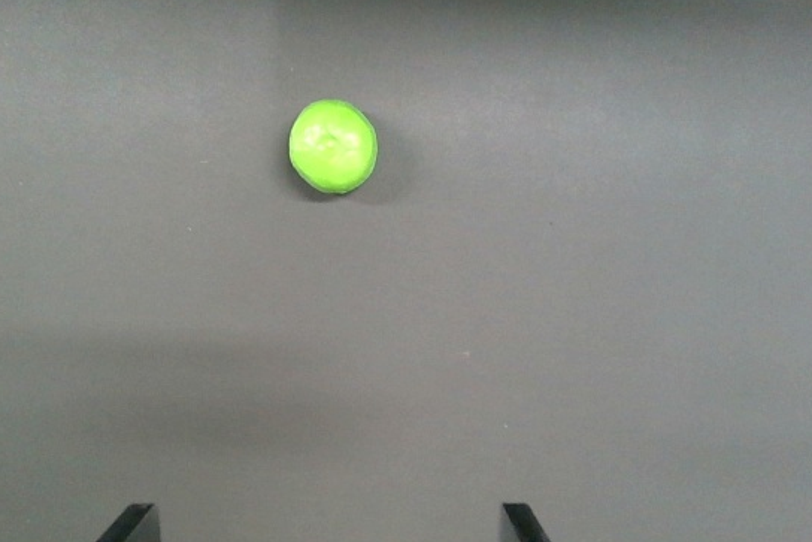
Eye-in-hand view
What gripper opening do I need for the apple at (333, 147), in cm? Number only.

7.6

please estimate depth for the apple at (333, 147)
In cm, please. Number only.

46.2

